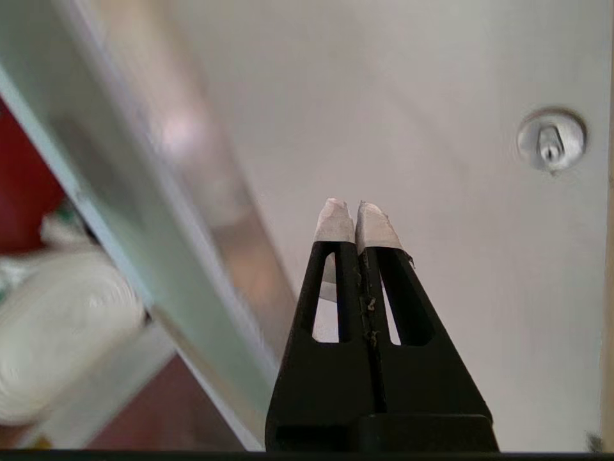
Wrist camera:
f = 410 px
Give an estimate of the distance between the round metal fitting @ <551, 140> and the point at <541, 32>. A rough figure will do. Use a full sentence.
The actual distance between the round metal fitting @ <551, 140> and the point at <541, 32> is close to 9 cm.
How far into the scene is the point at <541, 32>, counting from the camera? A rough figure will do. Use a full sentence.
Looking through the camera, the point at <541, 32> is about 33 cm away.
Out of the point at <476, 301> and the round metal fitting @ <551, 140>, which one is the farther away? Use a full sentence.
Comparing the round metal fitting @ <551, 140> and the point at <476, 301>, the more distant object is the point at <476, 301>.
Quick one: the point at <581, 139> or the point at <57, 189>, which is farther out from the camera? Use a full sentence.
Of the point at <57, 189> and the point at <581, 139>, the one with the larger depth is the point at <57, 189>.
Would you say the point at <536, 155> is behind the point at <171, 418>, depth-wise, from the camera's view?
no
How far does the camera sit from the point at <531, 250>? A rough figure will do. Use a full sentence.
The point at <531, 250> sits 42 cm from the camera.
